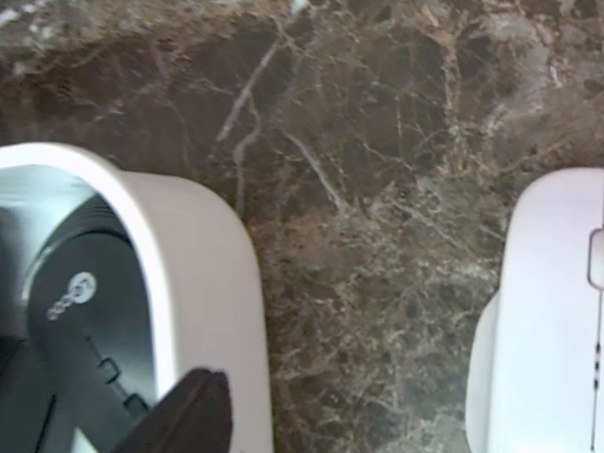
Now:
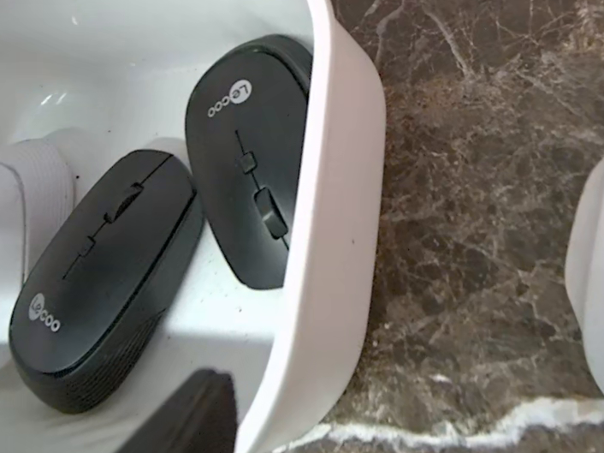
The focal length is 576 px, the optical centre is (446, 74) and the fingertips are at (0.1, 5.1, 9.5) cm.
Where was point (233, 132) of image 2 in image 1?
[84, 339]
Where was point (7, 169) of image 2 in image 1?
out of view
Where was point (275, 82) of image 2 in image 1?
[122, 273]
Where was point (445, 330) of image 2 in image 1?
out of view
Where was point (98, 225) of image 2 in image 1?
out of view
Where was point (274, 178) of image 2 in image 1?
[142, 381]
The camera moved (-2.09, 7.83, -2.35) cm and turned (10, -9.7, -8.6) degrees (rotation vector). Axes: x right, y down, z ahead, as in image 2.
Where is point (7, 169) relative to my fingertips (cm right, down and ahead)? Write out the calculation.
In image 1: out of view, so can't triangulate
Estimated depth ~ 26.3 cm
Right of the camera ~ -20.1 cm
Down from the camera ~ 4.0 cm
From the fingertips = (right, down, depth) - fingertips = (-20.1, 4.0, 26.3) - (0.1, 5.1, 9.5) = (-20.2, -1.1, 16.8) cm
Between the fingers? no
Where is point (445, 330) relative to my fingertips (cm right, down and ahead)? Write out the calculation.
In image 1: out of view, so can't triangulate
Estimated depth ~ 19.9 cm
Right of the camera ~ 0.0 cm
Down from the camera ~ 8.3 cm
From the fingertips = (right, down, depth) - fingertips = (0.0, 8.3, 19.9) - (0.1, 5.1, 9.5) = (-0.1, 3.2, 10.4) cm
Between the fingers? no
